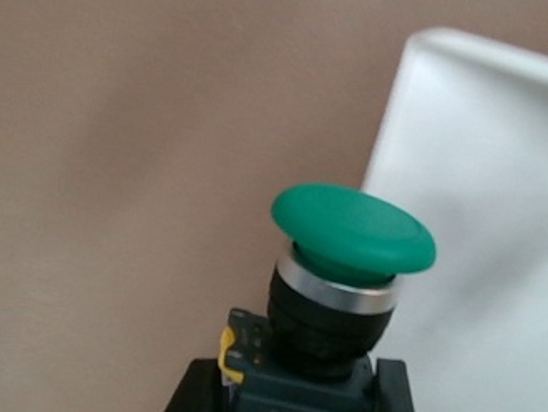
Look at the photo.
Prompt: Give me the depth of the surface at (326,324). Use cm. A rough figure will do. Number only.
Response: 14

Prompt: Give me the depth of the surface at (70,58). Use cm. A rough figure will do. Number only.
Response: 30

Prompt: Give me the depth of the surface at (37,291). Use cm. A rough figure will do. Number only.
Response: 34

Prompt: Give me the depth of the surface at (528,0). Use cm. A rough figure will do. Number only.
Response: 25

Prompt: Give me the depth of the surface at (283,353). Use cm. A rough figure will do. Number only.
Response: 15

